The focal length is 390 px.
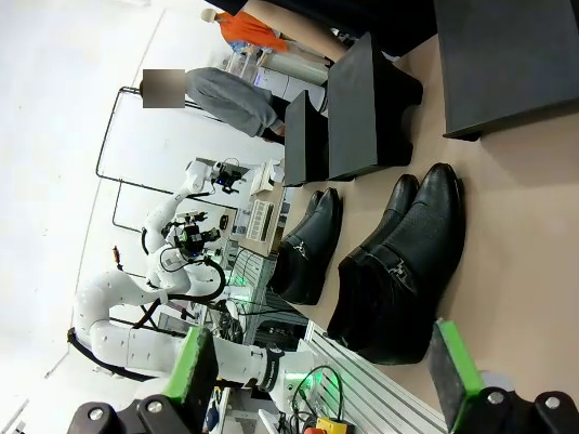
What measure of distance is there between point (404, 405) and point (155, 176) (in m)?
4.27

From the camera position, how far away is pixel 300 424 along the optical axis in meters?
0.99

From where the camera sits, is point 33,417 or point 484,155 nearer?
point 484,155

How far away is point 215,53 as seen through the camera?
15.445 ft

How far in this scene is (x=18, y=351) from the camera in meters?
3.75

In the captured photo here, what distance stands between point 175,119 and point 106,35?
146.9 centimetres

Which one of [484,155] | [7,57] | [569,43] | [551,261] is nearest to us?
[569,43]

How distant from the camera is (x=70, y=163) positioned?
4.05 meters

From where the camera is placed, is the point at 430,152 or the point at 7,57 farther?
the point at 7,57

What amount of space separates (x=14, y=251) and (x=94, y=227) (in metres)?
1.07

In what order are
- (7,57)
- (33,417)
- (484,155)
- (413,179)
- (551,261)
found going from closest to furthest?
(551,261), (484,155), (413,179), (33,417), (7,57)

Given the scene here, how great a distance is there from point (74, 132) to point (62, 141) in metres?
0.17

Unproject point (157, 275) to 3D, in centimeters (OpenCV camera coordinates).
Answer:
(-45.2, 19.7, 128.0)

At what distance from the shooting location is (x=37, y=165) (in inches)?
153.28

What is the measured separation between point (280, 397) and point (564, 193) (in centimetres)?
94.5

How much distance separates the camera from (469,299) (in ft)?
1.38

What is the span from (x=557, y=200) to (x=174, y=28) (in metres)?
5.12

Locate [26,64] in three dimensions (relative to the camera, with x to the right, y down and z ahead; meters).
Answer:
(-3.229, -1.867, 3.773)

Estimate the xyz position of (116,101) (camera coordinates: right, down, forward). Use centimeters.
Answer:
(-204.9, -136.5, 419.0)

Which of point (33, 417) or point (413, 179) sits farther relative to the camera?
point (33, 417)

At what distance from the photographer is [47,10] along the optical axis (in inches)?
151.09

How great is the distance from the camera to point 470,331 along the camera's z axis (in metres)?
0.40

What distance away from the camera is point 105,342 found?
3.084 feet
